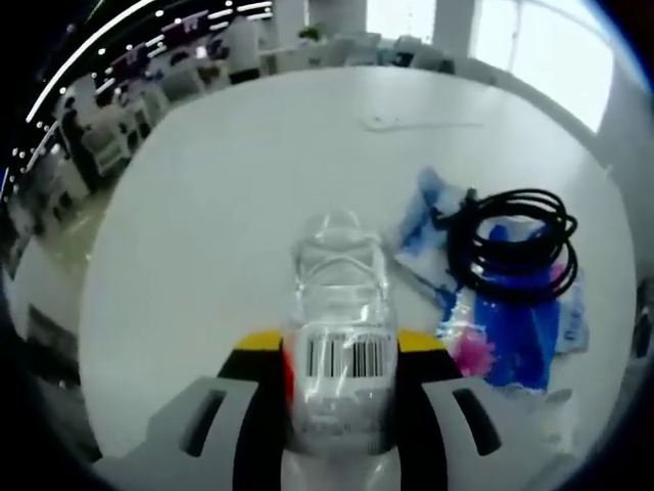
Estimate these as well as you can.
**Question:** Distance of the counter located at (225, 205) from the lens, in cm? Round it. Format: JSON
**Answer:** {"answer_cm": 20}

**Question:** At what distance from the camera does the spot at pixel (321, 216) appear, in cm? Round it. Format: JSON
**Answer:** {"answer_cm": 19}

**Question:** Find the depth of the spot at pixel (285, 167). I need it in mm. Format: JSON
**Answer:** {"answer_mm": 232}

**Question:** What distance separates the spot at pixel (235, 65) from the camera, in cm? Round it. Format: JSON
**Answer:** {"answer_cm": 153}

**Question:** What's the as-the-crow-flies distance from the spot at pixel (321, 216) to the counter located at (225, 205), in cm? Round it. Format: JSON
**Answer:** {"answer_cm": 10}

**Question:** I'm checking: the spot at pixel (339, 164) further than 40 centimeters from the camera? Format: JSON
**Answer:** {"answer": false}

